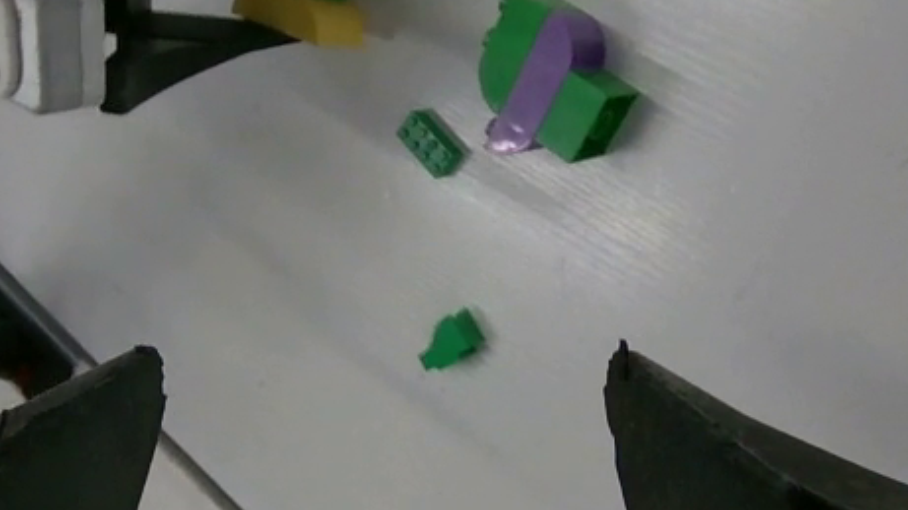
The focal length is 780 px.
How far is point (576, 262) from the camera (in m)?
0.35
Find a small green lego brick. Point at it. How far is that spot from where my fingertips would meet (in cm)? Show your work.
Where the fingertips would meet: at (382, 366), depth ≈ 14.9 cm
Small green lego brick: at (426, 136), depth ≈ 37.5 cm
Forward = object depth - fingertip depth = 37.5 - 14.9 = 22.6 cm
Right of the fingertips ≈ 1.3 cm
Down from the fingertips ≈ -8.3 cm
Distance = √(forward² + right² + down²) = √(22.6² + 1.3² + (-8.3)²) = 24.1 cm
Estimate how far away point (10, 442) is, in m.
0.10
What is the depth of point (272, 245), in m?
0.47
